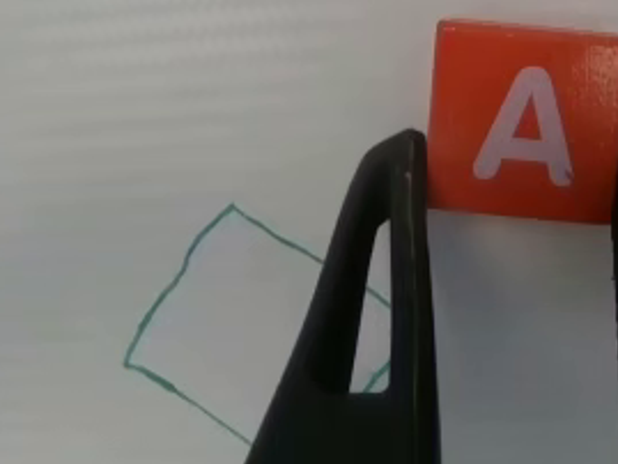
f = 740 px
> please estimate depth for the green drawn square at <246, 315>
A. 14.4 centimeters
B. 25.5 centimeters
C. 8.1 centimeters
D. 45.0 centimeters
A
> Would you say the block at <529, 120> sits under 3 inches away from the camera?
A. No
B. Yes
A
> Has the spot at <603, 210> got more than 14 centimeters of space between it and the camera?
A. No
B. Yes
A
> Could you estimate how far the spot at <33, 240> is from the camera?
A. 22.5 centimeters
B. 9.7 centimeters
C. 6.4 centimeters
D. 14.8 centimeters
D
